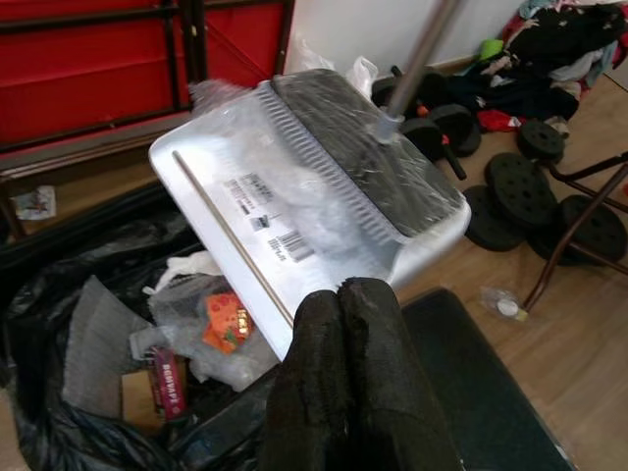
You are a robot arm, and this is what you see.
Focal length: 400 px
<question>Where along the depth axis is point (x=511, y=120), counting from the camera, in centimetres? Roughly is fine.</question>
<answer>About 139 centimetres from the camera.</answer>
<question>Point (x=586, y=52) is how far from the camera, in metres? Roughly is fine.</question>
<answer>Maybe 1.33 metres.</answer>
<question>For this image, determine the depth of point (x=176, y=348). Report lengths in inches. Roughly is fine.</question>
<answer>Point (x=176, y=348) sits about 25 inches away.</answer>
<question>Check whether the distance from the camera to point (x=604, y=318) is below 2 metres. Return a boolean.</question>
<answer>true</answer>
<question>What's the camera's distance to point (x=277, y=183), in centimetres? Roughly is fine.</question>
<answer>37 centimetres, roughly.</answer>
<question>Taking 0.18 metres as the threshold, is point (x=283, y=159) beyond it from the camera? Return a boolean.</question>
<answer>true</answer>
